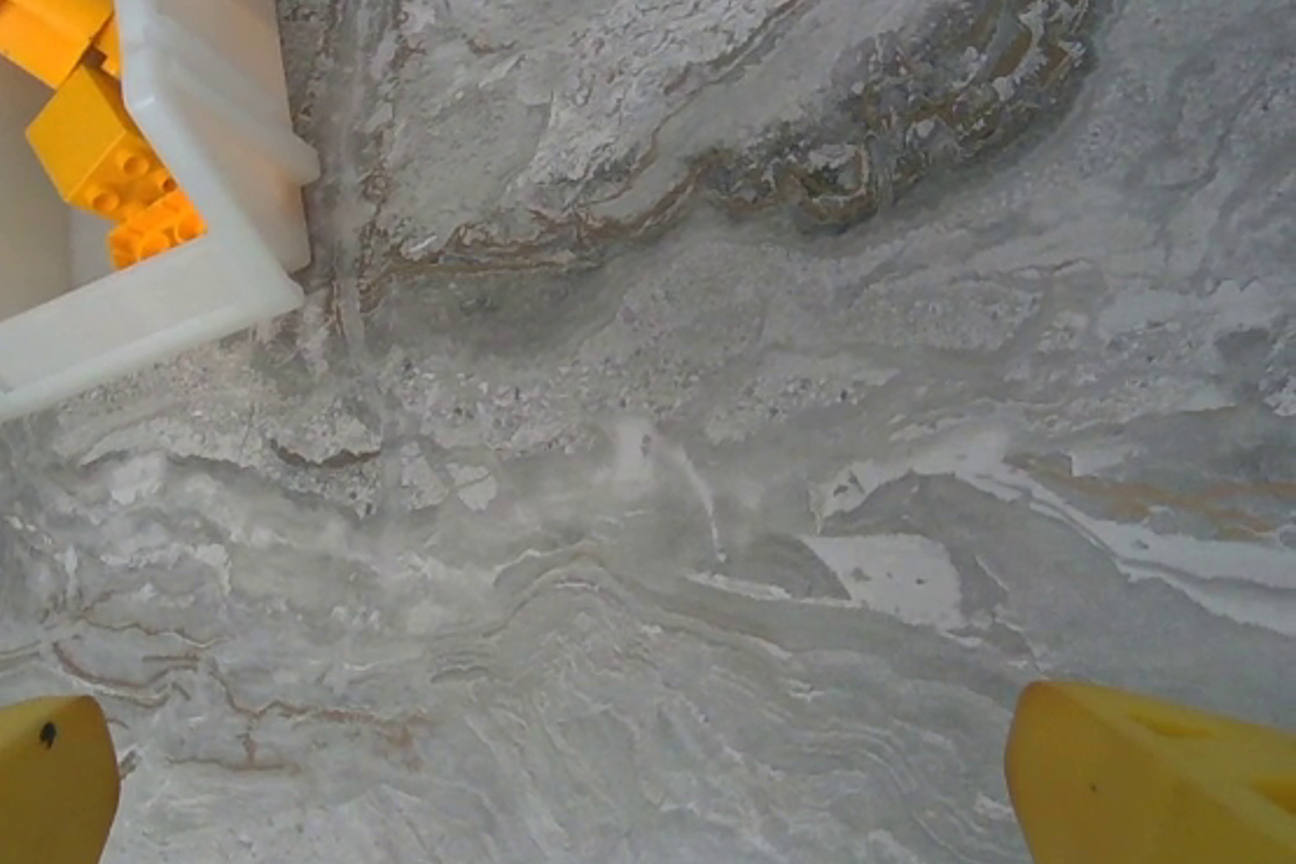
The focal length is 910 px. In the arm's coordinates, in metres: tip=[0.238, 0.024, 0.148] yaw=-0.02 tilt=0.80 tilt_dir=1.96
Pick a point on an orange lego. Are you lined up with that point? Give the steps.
Orange lego: pixel (43, 12)
Where the gripper would land if lowered straight down: (780, 681)
Gap right in the image ≈ -0.207 m
Gap up in the image ≈ 0.209 m
Image right, in the arm's axes = (cos(yaw), sin(yaw)) = (cos(-0.02), sin(-0.02)) = (1.000, -0.020)
Image up, in the arm's axes = (-sin(yaw), cos(yaw)) = (0.020, 1.000)
Move = gap right * image right + gap up * image up = -0.207 * (1.000, -0.020) + 0.209 * (0.020, 1.000) = (-0.203, 0.213) m
Goal = tip + move = (0.238, 0.024) + (-0.203, 0.213) = (0.035, 0.237) m
Distance to move = sqrt((-0.203)^2 + 0.213^2) = 0.294 m
Lined up (within 0.02 m)? 0.294 >= 0.02, so no
